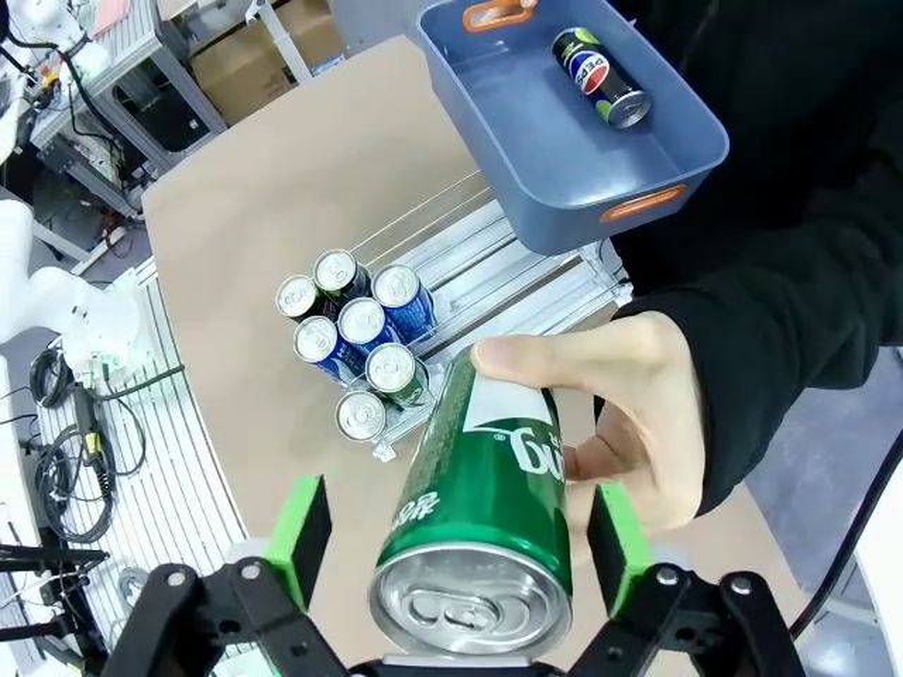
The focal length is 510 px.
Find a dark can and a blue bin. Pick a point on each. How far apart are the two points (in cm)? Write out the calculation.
Dark can: at (340, 275), depth ≈ 56.3 cm
Blue bin: at (574, 182), depth ≈ 44.4 cm
Offset in the image plane ≈ 25.1 cm
Depth offset = 56.3 - 44.4 = 11.9 cm
Distance = √(offset in the image plane² + depth offset²) = √(25.1² + 11.9²) = 27.8 cm
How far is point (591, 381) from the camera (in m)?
0.186
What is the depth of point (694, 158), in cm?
40.7
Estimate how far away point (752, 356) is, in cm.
20.4
